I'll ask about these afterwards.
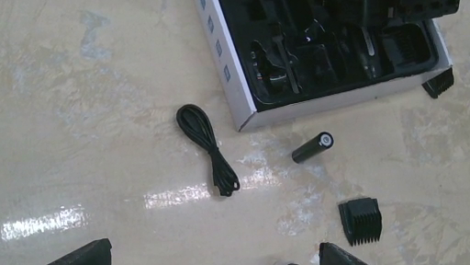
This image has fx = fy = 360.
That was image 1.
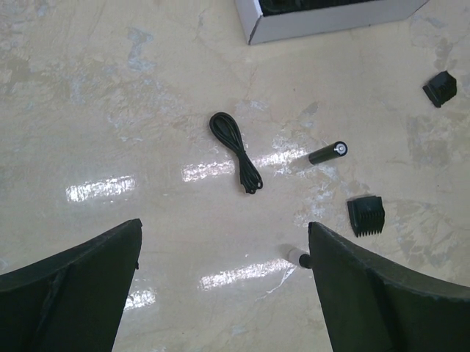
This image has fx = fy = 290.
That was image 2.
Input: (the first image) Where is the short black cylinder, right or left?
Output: right
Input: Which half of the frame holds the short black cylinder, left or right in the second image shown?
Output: right
